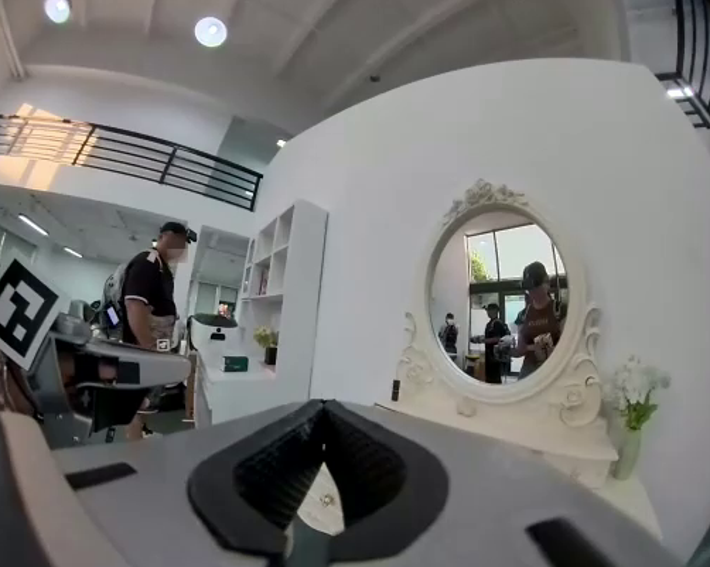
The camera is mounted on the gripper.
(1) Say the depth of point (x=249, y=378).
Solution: 98.5 cm
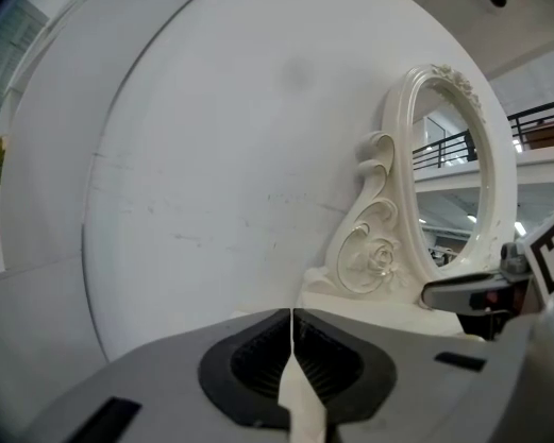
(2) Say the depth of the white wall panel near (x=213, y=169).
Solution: 30.5 cm
